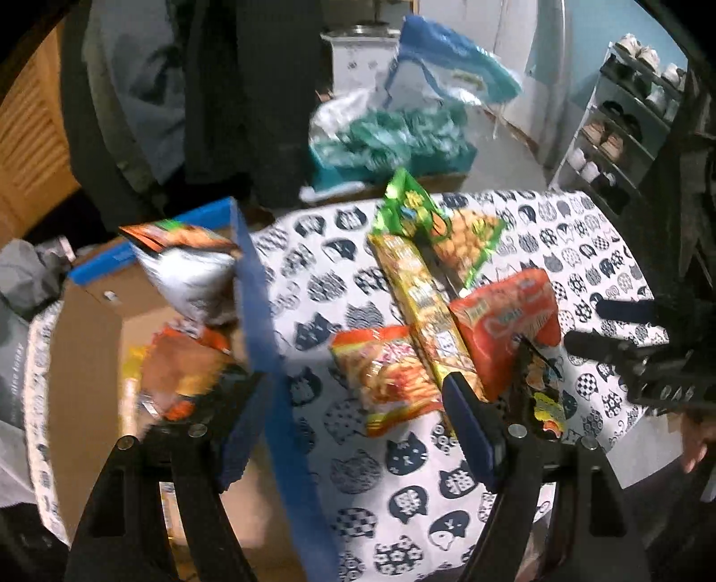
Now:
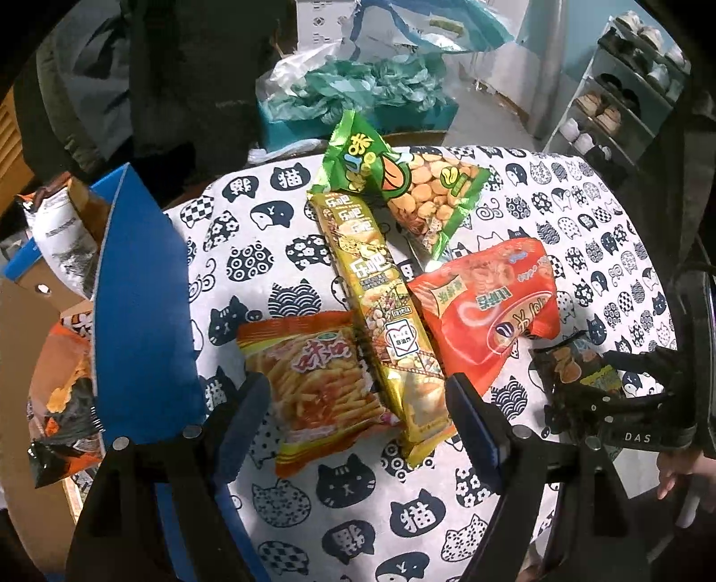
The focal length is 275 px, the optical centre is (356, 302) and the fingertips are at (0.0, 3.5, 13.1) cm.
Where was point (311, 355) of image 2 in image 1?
[389, 353]
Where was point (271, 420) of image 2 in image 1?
[354, 404]
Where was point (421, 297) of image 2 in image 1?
[458, 314]
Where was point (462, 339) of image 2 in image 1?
[488, 345]
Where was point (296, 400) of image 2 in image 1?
[380, 384]
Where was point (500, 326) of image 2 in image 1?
[515, 336]
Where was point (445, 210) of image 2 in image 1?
[474, 251]
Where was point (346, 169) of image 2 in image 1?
[401, 217]
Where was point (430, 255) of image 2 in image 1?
[463, 284]
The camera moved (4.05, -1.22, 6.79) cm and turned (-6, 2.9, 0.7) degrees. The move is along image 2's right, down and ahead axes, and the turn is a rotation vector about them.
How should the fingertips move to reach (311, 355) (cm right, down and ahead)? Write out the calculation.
Same point in image 1: (389, 353)
Lens distortion: small
Corrected for the turn = (389, 353) rotated by (6, -2.9, -0.7) degrees = (375, 323)
Disparity in x = 375 - 311 = 64 px
Pixels from centre = 375 - 356 = 19 px
Depth = (focal length * move right - pixels from centre * move ahead) / disparity = (275 * 4.05 - 19 * 6.79) / 64 = (1113.75 - 129.01) / 64 = 984.74 / 64 = 15.4 cm
Right of the camera = (x - centre x) * depth / focal length = (311 - 356) * 15.4 / 275 = -2.5 cm
Down from the camera = (y - centre y) * depth / focal length = (355 - 302) * 15.4 / 275 = 3.0 cm
From the fingertips = (right, down, depth) - fingertips = (-2.5, 3.0, 15.4) - (0.0, 3.5, 13.1) = (-2.5, -0.5, 2.3) cm
Between the fingers? no
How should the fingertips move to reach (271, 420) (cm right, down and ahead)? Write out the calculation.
Same point in image 1: (354, 404)
Lens distortion: too large to triangulate
Estimated depth: about 15.8 cm
Right of the camera: about -5.4 cm
Down from the camera: about 7.5 cm
From the fingertips = (right, down, depth) - fingertips = (-5.4, 7.5, 15.8) - (0.0, 3.5, 13.1) = (-5.4, 4.0, 2.7) cm
Between the fingers? no
